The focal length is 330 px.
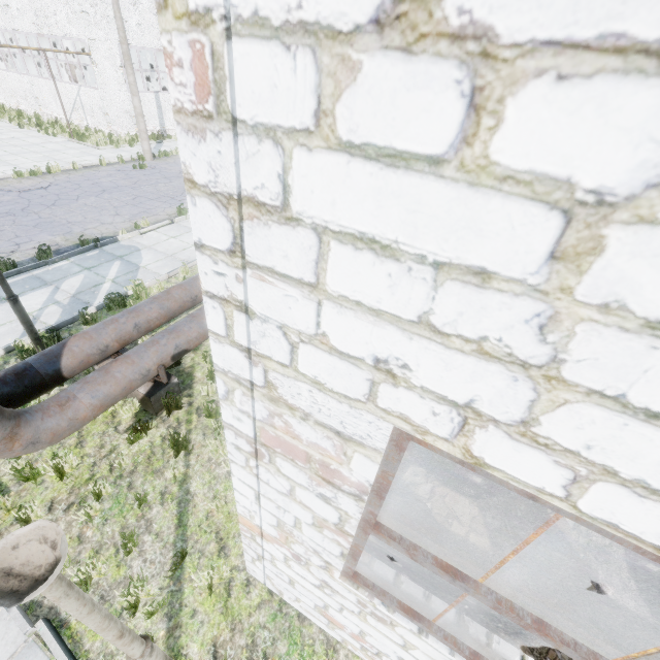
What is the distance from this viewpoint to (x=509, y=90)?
0.74 metres

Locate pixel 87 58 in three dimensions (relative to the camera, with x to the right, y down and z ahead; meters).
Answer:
(-19.92, -22.28, 27.06)

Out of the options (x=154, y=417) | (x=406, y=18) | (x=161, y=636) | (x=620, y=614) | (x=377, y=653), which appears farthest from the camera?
(x=154, y=417)

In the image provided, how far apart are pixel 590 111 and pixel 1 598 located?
2.63m

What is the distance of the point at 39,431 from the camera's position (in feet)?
13.6

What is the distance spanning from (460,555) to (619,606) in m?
2.04

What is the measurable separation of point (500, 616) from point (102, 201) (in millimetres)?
17284

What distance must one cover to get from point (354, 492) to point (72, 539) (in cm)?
460

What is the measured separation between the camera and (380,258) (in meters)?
1.10

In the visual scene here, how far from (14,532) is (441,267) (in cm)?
219

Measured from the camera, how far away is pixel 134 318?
6.06 metres

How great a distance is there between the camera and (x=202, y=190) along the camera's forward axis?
1322 mm

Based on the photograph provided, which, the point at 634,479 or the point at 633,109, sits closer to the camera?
the point at 633,109

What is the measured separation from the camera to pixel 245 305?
61.3 inches

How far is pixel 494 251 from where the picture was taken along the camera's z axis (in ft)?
3.02

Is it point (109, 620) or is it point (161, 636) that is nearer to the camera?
point (109, 620)

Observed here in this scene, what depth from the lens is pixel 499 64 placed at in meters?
0.72

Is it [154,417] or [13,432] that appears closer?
[13,432]

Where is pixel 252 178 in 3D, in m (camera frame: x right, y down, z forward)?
(-0.28, -0.54, 1.18)

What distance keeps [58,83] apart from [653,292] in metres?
34.2

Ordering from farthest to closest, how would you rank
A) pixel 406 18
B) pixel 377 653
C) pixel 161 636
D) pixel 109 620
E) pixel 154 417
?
1. pixel 154 417
2. pixel 161 636
3. pixel 377 653
4. pixel 109 620
5. pixel 406 18

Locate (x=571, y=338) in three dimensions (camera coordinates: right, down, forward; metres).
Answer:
(0.69, 0.02, 0.94)

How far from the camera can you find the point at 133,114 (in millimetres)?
22766
